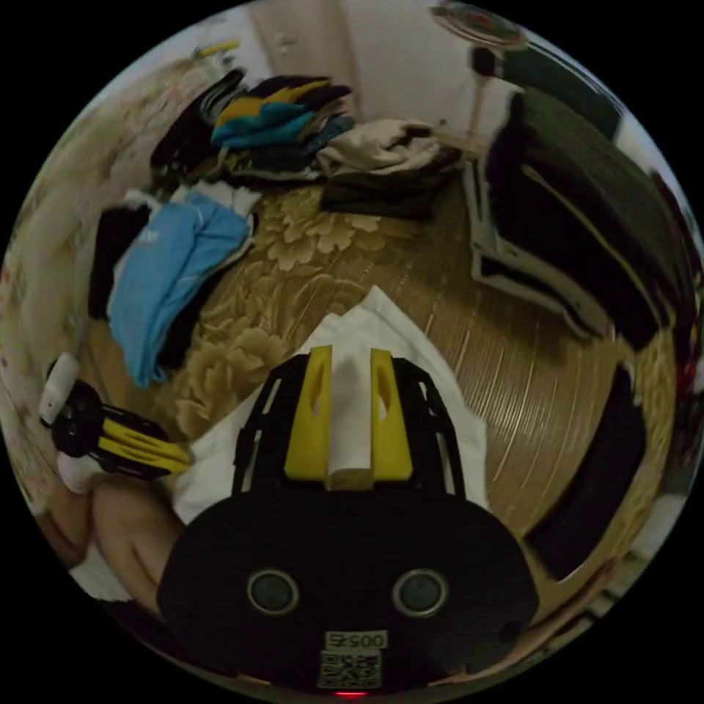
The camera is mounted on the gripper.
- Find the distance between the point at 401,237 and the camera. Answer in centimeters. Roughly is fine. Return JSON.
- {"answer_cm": 31}
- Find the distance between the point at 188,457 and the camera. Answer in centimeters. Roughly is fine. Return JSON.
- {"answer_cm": 27}
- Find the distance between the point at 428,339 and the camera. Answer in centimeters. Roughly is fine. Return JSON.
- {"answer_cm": 26}
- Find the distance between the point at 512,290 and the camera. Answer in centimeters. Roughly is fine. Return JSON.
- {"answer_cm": 25}
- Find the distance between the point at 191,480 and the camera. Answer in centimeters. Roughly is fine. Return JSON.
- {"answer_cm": 26}
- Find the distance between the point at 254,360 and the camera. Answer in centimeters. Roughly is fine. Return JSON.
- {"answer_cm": 29}
